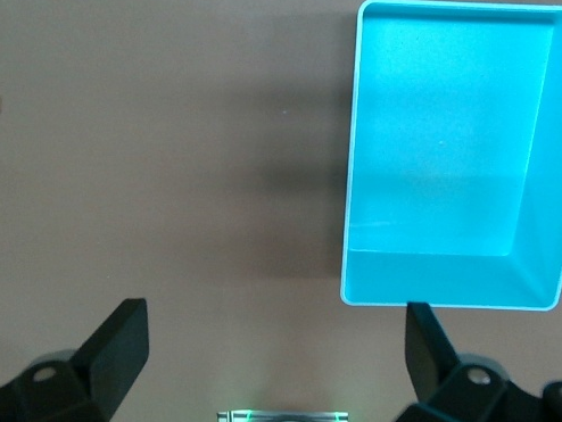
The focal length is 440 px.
(1) State the lateral offset of the teal bin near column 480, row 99 with respect to the gripper tips. Answer in m.
Solution: right: 0.214 m
(2) camera to the teal bin distance pls
Answer in m.
Solution: 0.513 m
(3) how far is the teal bin off the gripper line vertically in the hand cam
Answer in m.
Solution: up: 0.081 m
